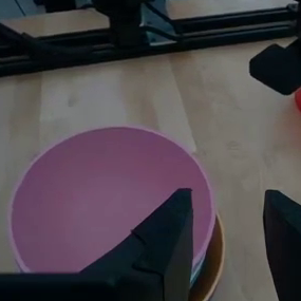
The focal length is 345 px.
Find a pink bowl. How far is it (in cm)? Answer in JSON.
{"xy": [110, 198], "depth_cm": 31.4}
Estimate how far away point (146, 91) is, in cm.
55.9
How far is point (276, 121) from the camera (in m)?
0.522
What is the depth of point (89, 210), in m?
0.304
